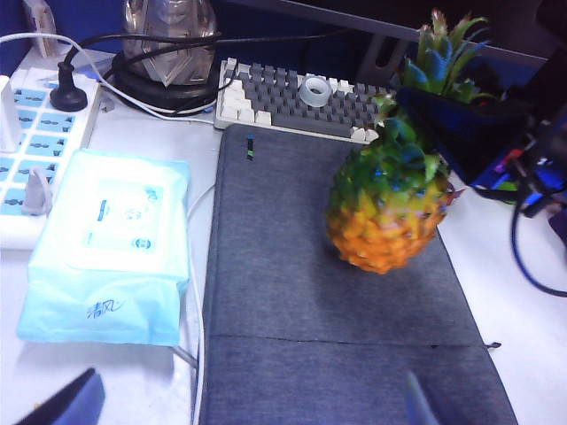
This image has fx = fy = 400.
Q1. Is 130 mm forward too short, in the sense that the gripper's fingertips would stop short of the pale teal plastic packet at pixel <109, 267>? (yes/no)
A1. yes

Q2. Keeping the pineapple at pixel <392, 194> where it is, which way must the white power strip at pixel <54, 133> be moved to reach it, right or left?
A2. right

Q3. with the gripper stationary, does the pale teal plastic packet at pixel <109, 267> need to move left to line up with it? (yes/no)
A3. no

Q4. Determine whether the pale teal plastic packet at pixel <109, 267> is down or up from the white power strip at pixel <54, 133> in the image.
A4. down

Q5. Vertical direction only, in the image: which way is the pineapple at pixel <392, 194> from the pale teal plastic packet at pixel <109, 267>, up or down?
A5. up

